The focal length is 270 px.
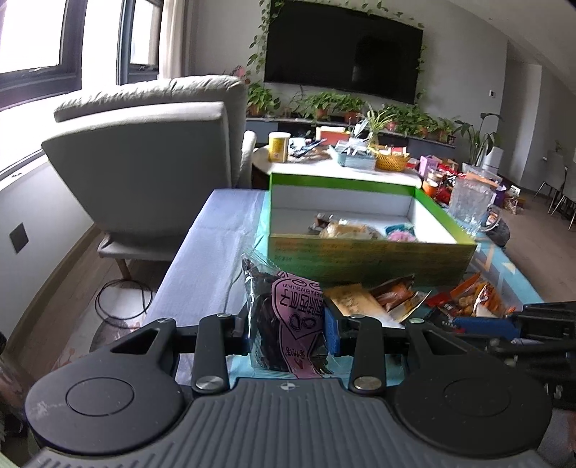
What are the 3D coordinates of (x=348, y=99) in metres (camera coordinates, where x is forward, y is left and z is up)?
(2.328, -0.592, 1.379)

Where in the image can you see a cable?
(122, 298)

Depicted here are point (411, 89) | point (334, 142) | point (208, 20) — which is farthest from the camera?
point (411, 89)

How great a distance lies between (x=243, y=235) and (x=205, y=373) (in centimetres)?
34.5

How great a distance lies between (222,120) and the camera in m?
0.54

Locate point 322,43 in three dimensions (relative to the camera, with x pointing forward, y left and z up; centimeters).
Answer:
(208.0, -33.1, 191.8)

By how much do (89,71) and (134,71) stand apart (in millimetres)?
525

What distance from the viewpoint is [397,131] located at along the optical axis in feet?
8.04

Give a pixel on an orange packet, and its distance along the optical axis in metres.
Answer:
(472,291), 0.280 metres

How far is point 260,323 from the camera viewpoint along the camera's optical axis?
0.12 m

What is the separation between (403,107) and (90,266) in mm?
3051

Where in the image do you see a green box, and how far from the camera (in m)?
(371,255), 0.296 m

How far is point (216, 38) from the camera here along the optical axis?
6.569 ft

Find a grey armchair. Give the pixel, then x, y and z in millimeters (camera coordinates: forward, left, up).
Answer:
(151, 172), at (644, 364, 184)

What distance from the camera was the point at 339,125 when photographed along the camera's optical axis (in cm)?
233.3

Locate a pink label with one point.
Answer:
(284,298)

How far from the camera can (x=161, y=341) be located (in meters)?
0.08

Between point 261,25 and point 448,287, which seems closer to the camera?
point 448,287

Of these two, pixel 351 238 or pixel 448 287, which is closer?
pixel 351 238

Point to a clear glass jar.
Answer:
(472,201)

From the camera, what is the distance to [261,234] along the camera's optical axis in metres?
0.41

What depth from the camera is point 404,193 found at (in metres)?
0.48

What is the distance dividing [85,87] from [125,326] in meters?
1.36
